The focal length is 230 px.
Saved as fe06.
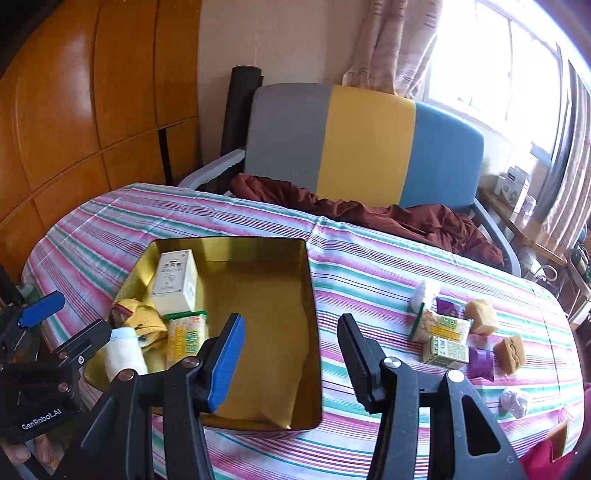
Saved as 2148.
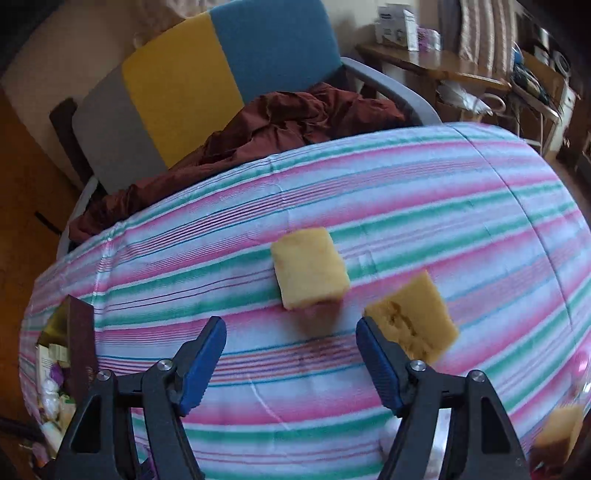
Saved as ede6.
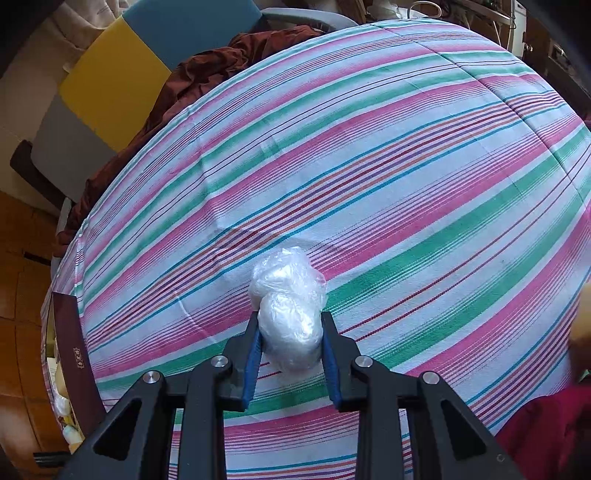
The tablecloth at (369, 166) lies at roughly 14.6 cm from the camera.
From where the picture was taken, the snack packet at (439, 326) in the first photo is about 27.0 cm away.
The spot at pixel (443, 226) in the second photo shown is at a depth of 20.7 cm.
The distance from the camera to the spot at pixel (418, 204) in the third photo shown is 12.7 cm.
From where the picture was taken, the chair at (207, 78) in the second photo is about 54.2 cm away.
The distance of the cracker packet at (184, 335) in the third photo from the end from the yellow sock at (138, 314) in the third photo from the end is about 7.4 cm.
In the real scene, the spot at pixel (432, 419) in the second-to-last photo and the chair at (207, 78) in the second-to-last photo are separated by 87.5 cm, point to point.
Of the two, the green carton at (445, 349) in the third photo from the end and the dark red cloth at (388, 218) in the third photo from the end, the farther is the dark red cloth.
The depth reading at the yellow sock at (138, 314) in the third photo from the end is 24.7 cm.
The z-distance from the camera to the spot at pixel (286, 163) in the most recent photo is 17.2 cm.
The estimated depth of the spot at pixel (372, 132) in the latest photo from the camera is 15.2 cm.
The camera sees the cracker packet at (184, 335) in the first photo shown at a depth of 24.9 cm.
